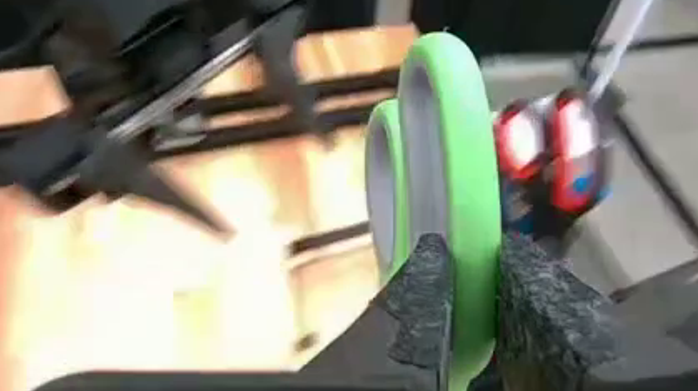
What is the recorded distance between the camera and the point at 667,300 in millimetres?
722

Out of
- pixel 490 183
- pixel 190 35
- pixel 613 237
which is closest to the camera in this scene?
pixel 490 183

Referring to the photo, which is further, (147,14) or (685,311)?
(685,311)

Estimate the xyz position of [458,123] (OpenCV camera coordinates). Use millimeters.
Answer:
(19, -13, 93)

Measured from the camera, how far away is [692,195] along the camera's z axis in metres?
1.532

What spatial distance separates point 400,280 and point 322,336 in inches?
18.39

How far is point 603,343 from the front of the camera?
60 millimetres

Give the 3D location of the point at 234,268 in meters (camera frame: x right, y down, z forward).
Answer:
(-0.115, 0.073, 0.571)

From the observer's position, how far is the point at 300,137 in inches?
26.63

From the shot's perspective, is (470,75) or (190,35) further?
(190,35)

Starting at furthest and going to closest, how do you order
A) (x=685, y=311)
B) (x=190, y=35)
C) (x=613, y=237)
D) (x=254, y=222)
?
(x=613, y=237) → (x=685, y=311) → (x=254, y=222) → (x=190, y=35)

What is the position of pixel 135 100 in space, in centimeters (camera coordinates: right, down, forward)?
(-11.2, -5.1, 29.8)

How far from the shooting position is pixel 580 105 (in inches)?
11.46

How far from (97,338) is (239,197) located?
0.191 metres

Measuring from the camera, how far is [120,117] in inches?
11.62

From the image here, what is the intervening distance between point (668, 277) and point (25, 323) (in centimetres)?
79.0

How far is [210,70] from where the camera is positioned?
1.031 feet

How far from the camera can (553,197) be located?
0.303 metres

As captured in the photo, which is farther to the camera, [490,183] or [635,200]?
[635,200]

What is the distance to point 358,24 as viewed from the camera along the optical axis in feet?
5.197

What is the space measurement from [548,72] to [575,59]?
0.143m

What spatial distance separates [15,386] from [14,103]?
350mm

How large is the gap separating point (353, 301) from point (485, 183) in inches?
18.71
